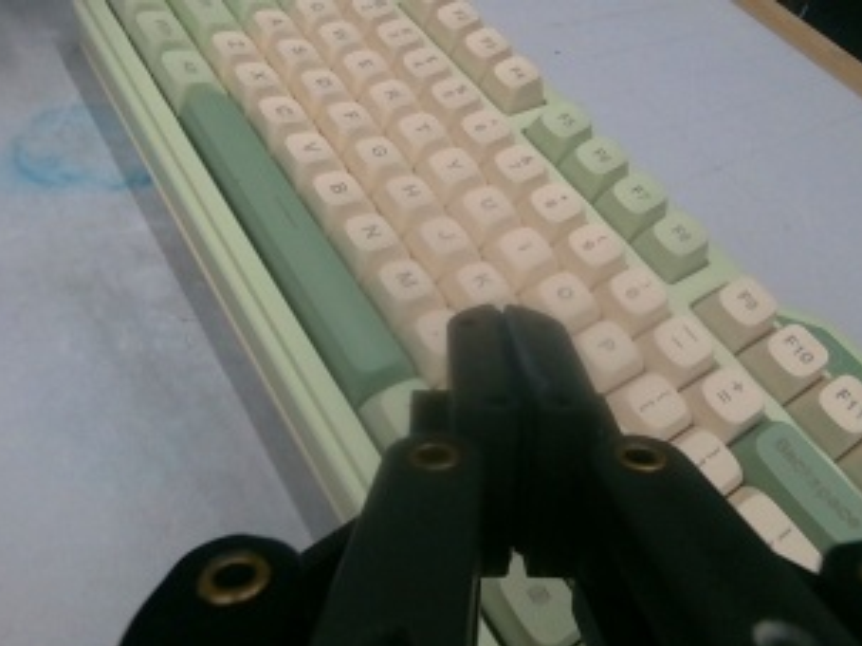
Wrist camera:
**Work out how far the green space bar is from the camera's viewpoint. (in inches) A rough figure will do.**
Its depth is about 7 inches.

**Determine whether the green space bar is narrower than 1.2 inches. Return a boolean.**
true

